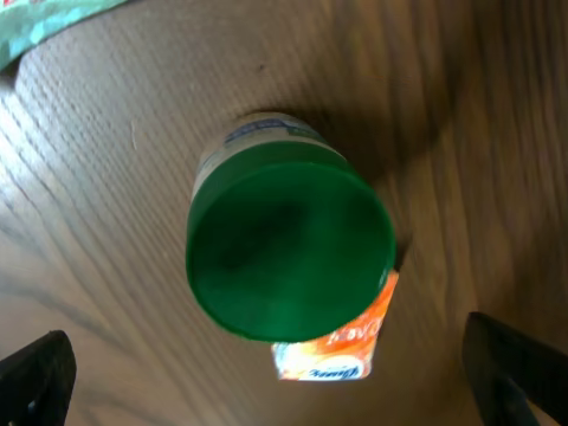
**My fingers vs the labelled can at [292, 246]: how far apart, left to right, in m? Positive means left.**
-0.01

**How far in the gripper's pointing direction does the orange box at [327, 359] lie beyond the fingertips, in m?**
0.08

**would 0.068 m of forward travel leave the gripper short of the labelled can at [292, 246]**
No.

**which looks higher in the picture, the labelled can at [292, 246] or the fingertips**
The labelled can at [292, 246].

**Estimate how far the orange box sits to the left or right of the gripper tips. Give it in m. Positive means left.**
-0.04

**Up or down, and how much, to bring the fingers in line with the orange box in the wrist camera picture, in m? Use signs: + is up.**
-0.09

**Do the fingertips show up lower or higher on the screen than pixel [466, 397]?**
Higher.

